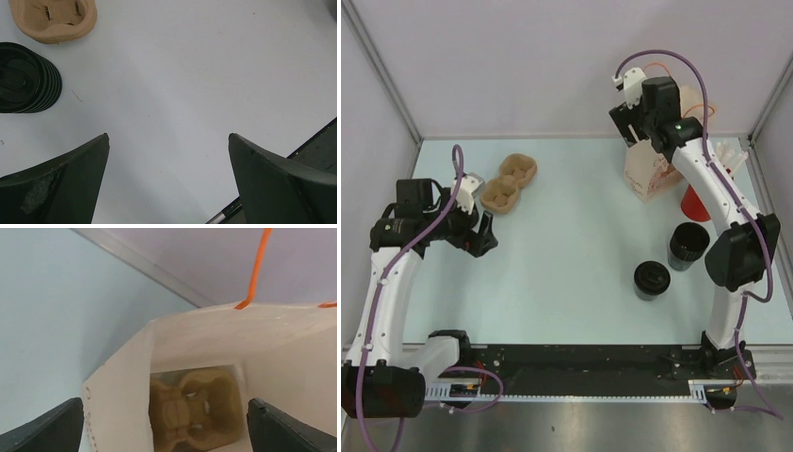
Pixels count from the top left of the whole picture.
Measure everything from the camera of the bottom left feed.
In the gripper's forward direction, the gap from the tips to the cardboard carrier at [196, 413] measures 14 cm.
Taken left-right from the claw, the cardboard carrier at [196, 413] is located 4 cm right.
